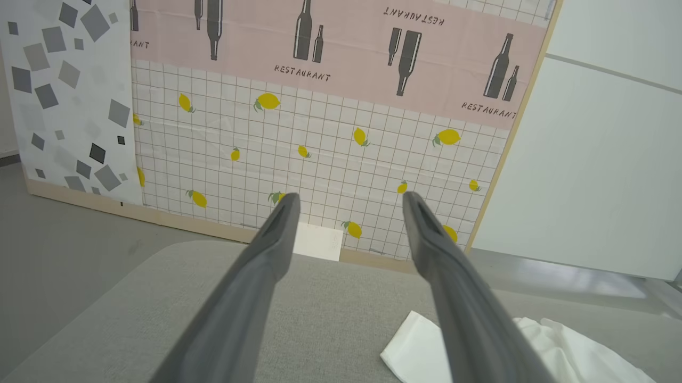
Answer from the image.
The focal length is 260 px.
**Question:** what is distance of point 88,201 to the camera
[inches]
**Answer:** roughly 39.7 in

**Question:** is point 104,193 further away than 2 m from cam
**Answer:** no

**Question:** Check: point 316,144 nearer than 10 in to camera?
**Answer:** no

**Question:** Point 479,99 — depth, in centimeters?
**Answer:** roughly 77.6 cm

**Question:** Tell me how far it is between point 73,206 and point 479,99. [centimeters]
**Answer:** roughly 155.5 cm

